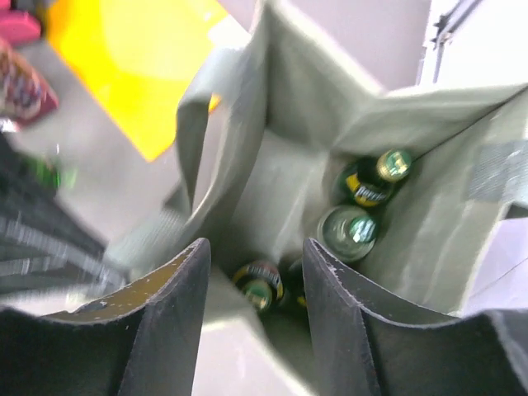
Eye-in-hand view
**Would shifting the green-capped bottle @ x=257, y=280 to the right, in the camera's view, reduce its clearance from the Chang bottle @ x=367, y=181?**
yes

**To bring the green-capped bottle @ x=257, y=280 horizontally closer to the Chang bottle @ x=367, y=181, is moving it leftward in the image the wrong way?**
yes

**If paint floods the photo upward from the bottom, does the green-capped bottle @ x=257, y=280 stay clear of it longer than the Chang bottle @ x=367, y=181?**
no

